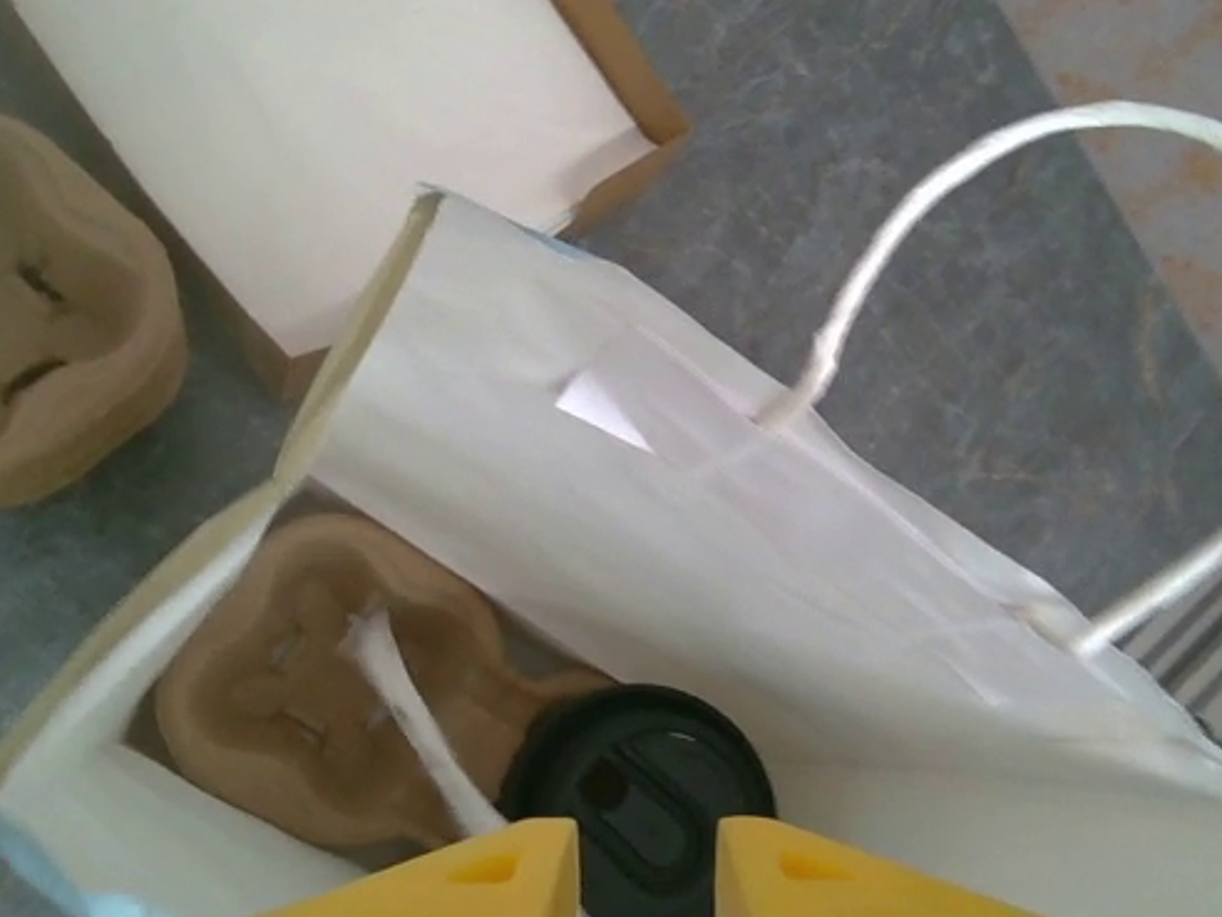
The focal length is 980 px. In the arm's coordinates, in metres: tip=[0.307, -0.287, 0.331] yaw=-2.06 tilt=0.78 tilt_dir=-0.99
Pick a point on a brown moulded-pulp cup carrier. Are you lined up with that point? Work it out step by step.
Brown moulded-pulp cup carrier: at (311, 684)
Where the gripper would land, going straight down: (317, 755)
Gap right in the picture: about -0.002 m
Gap up in the picture: about 0.026 m
Picture right, in the arm's axes = (cos(yaw), sin(yaw)) = (cos(-2.06), sin(-2.06)) = (-0.470, -0.883)
Picture up, in the arm's axes = (-sin(yaw), cos(yaw)) = (0.883, -0.470)
Move = gap right * picture right + gap up * picture up = -0.002 * (-0.470, -0.883) + 0.026 * (0.883, -0.470) = (0.024, -0.010) m
New position = tip + move = (0.307, -0.287) + (0.024, -0.010) = (0.331, -0.297) m
Length of the move = sqrt(0.024^2 + (-0.010)^2) = 0.026 m
Lined up (within 0.02 m)? 0.026 >= 0.02, so no
